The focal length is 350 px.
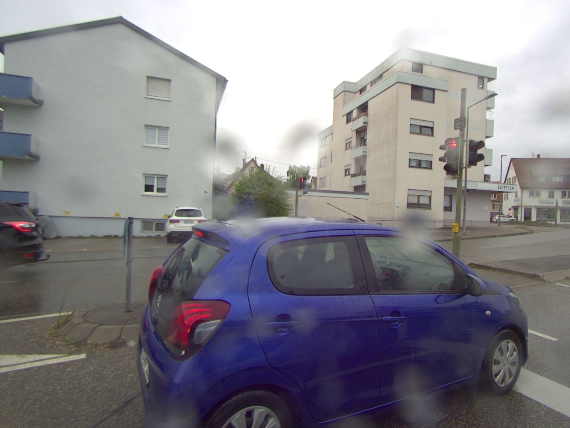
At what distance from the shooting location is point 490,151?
33.7m

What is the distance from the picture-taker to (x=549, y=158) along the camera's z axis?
67.4 m

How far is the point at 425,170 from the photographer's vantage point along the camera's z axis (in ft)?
96.9

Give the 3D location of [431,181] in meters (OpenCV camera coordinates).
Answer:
(12.78, -2.69, 29.74)

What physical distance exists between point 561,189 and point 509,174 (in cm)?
930

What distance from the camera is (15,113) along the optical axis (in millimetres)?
18511

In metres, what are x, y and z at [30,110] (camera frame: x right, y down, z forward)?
(-12.81, -5.04, 18.67)

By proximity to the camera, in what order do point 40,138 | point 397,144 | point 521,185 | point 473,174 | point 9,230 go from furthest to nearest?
1. point 521,185
2. point 473,174
3. point 397,144
4. point 40,138
5. point 9,230

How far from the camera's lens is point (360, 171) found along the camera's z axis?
33.6 m

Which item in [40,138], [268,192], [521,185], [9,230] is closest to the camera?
[9,230]

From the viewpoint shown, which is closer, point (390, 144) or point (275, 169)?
point (275, 169)

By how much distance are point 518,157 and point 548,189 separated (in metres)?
8.88

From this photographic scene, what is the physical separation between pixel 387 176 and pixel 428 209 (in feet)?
14.9

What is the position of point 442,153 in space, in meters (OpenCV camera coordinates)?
(3.53, -1.30, 7.64)

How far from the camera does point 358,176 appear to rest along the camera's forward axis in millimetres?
33691

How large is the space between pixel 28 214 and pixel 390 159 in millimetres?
26066

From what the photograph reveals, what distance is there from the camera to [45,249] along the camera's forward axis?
7776 millimetres

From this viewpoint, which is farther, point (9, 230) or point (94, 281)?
point (94, 281)

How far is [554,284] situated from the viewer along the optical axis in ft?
23.1

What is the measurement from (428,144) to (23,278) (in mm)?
29123

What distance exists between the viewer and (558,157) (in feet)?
220

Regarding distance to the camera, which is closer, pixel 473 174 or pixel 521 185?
pixel 473 174

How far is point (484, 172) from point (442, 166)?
31.0m
